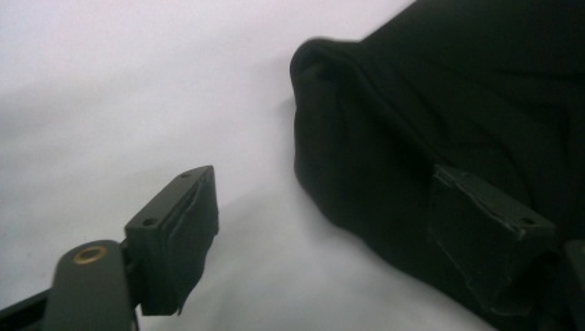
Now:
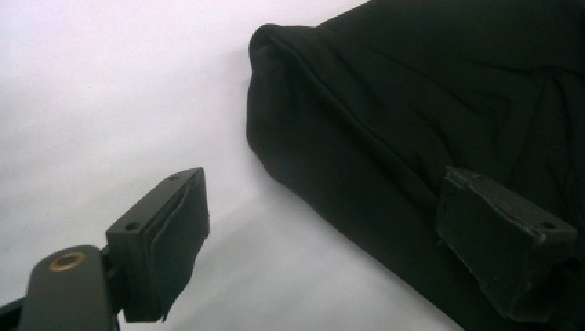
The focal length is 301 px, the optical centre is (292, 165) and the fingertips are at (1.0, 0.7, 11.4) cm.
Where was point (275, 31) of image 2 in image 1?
[326, 45]
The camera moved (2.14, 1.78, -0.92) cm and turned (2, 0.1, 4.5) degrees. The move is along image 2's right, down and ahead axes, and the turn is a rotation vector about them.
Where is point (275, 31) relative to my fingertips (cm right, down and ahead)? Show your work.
In image 1: (326, 45)
Lens distortion: small
With the camera's turn undone = (326, 45) rotated by (-2, -0.1, -4.5) degrees = (316, 55)
Shift in x = 316 - 275 = 41 px
Pixels from centre = 316 - 292 = 24 px
Depth = (focal length * move right - pixels from centre * move ahead) / shift = (301 * 2.14 - 24 * (-0.92)) / 41 = (644.14 - (-22.08)) / 41 = 666.22 / 41 = 16.2 cm
Right of the camera = (x - centre x) * depth / focal length = (275 - 292) * 16.2 / 301 = -0.9 cm
Down from the camera = (y - centre y) * depth / focal length = (31 - 165) * 16.2 / 301 = -7.2 cm
From the fingertips = (right, down, depth) - fingertips = (-0.9, -7.2, 16.2) - (1.0, 0.7, 11.4) = (-1.9, -7.9, 4.8) cm
Would the fingertips close on that exact spot? no
